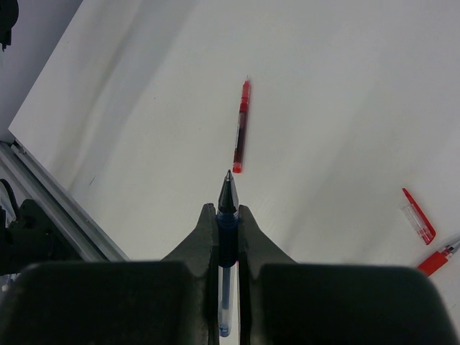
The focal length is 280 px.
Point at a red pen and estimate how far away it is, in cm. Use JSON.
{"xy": [240, 141], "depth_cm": 33.2}
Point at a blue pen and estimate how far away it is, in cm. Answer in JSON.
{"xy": [227, 208], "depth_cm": 10.9}
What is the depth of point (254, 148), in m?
0.33
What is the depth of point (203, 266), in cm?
7.3
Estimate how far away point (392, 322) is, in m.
0.03
